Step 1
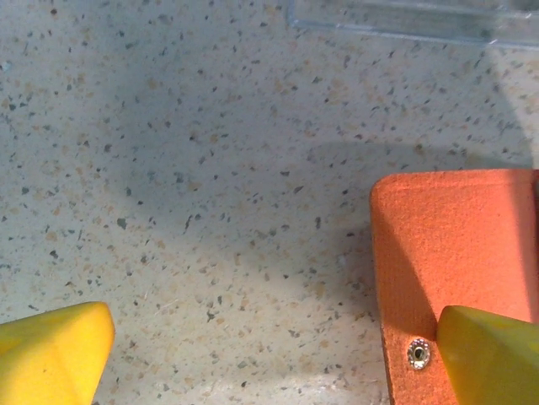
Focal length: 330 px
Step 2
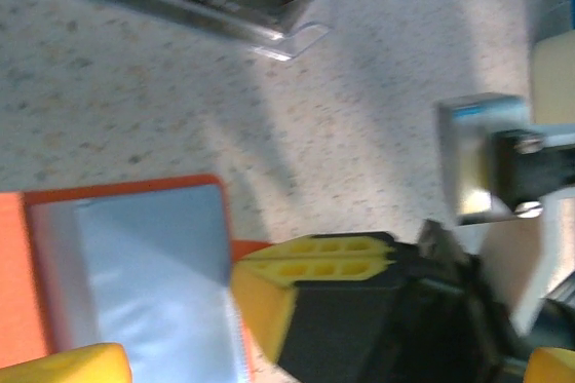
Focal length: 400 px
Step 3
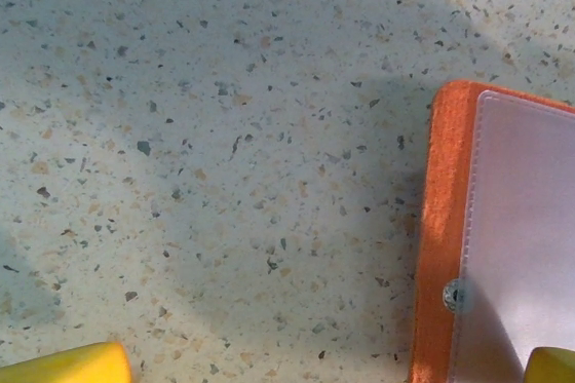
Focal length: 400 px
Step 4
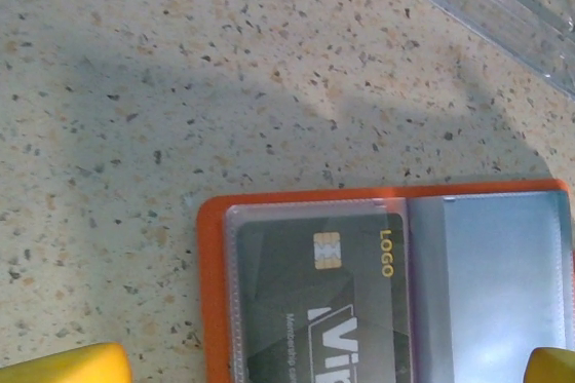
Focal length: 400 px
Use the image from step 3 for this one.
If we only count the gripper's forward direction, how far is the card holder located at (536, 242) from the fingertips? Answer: 1.6 centimeters
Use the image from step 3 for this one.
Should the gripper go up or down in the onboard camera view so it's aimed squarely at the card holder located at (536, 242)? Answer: up
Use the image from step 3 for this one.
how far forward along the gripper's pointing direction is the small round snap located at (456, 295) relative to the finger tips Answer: 0.5 centimeters
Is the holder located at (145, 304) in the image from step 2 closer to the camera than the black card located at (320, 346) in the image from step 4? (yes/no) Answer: no
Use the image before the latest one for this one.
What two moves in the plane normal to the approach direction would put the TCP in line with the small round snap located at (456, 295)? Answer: 2.9 centimeters to the right, 1.8 centimeters up
